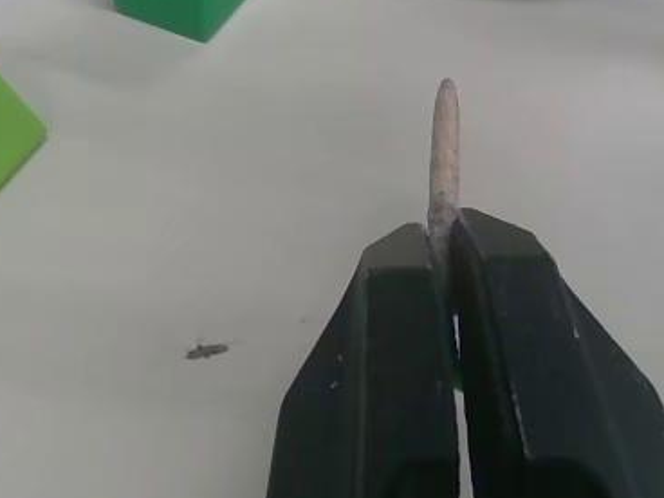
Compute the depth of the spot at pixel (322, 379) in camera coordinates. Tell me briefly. The camera is 6.9 cm from the spot at pixel (322, 379).
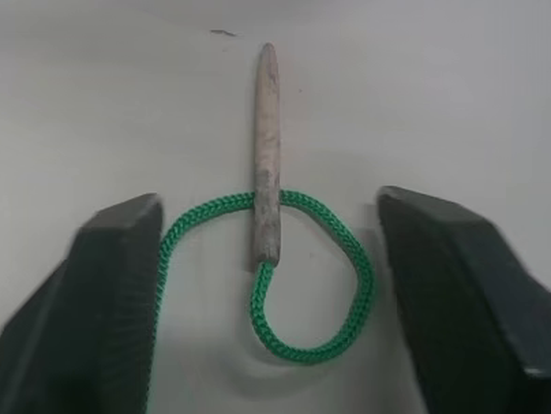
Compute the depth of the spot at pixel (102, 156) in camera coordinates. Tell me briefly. The camera is 10.7 cm from the spot at pixel (102, 156).
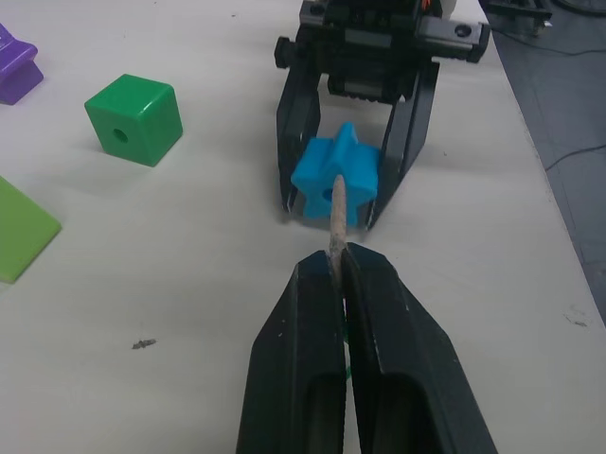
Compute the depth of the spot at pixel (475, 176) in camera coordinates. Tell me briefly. The camera is 18.7 cm from the spot at pixel (475, 176).
